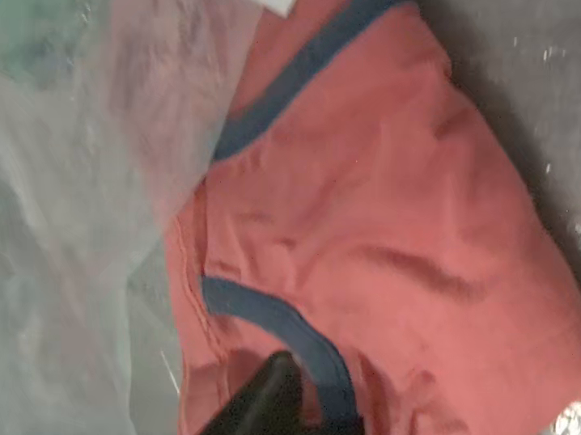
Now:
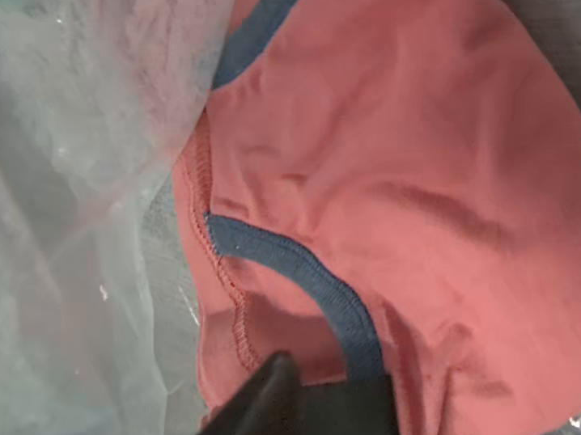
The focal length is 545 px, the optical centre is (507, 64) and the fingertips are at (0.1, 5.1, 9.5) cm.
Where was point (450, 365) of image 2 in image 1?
[415, 408]
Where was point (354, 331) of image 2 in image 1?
[330, 380]
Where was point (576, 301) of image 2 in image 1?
[521, 344]
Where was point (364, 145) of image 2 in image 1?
[349, 214]
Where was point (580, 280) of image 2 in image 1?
[524, 325]
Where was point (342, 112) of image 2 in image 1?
[331, 186]
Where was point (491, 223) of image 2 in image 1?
[453, 279]
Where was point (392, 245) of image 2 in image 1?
[368, 300]
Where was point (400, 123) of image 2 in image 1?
[380, 196]
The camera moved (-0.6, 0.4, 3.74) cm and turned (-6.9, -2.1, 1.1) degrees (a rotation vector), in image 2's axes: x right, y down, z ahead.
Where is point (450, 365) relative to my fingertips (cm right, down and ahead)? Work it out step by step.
Match in image 1: (415, 408)
Lens distortion: small, but non-square pixels can throw off triangulation
Depth by eye ≈ 16.5 cm
Right of the camera ≈ -1.7 cm
Down from the camera ≈ 8.5 cm
Offset = (right, down, depth) − fingertips = (-1.7, 8.5, 16.5) − (0.1, 5.1, 9.5) = (-1.8, 3.4, 7.0) cm
Is that point where the fingertips would close? no
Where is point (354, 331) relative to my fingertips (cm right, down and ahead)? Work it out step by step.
Match in image 1: (330, 380)
Lens distortion: small, but non-square pixels can throw off triangulation
Depth by eye ≈ 18.1 cm
Right of the camera ≈ -5.1 cm
Down from the camera ≈ 8.3 cm
Offset = (right, down, depth) − fingertips = (-5.1, 8.3, 18.1) − (0.1, 5.1, 9.5) = (-5.2, 3.2, 8.6) cm
Is that point where the fingertips would close? no
